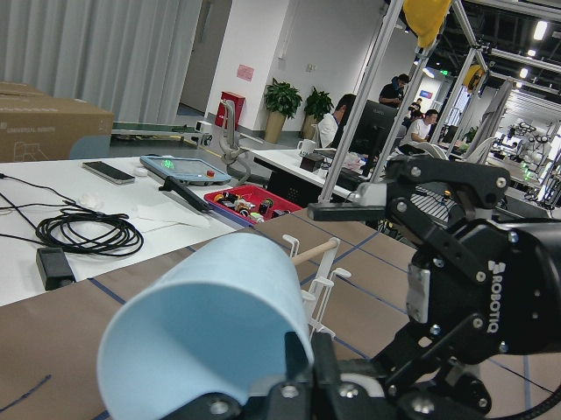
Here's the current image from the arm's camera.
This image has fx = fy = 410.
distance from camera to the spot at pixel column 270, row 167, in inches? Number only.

89.3

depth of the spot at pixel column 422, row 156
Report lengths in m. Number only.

0.218

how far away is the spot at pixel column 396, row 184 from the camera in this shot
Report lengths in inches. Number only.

8.6

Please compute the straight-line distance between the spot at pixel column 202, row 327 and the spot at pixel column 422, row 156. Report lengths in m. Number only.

0.146

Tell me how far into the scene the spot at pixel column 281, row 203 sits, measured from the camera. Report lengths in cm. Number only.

150.0

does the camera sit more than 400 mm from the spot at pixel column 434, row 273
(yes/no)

No

